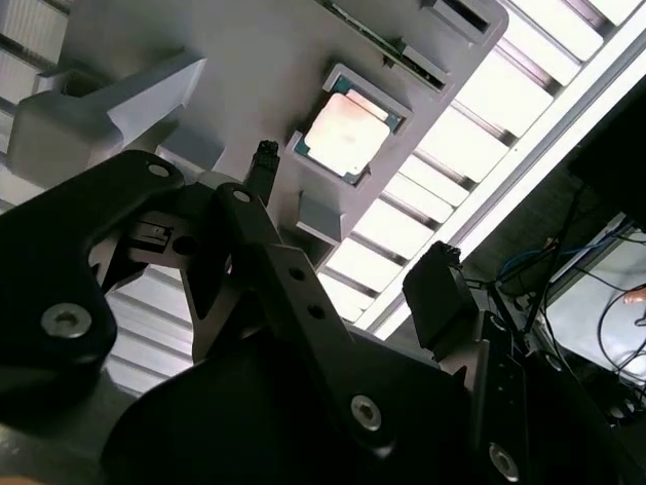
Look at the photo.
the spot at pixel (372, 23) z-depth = 23.2 centimetres
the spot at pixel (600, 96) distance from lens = 25.9 centimetres
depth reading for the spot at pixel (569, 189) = 121.9 centimetres
